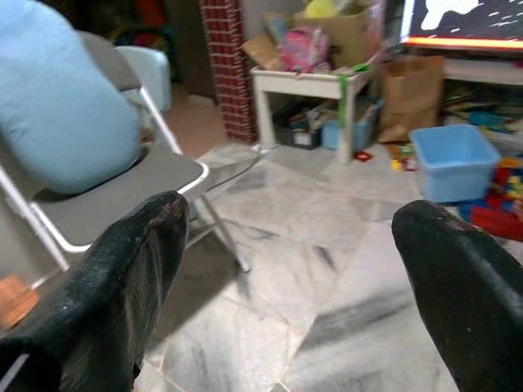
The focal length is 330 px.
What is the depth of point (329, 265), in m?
1.09
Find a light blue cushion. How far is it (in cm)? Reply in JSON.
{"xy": [69, 126], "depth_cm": 81.8}
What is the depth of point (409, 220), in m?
0.09
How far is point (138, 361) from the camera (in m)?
0.07
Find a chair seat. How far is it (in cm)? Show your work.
Position in the image: (80, 216)
Edge pixels: (52, 223), (198, 162)
Apparent size = sqrt((198 - 52)^2 + (223 - 162)^2) = 158 px
Physical size ≈ 37.9 cm
Depth = focal length * physical size / apparent size = 330 * 37.9 / 158 = 79.2 cm
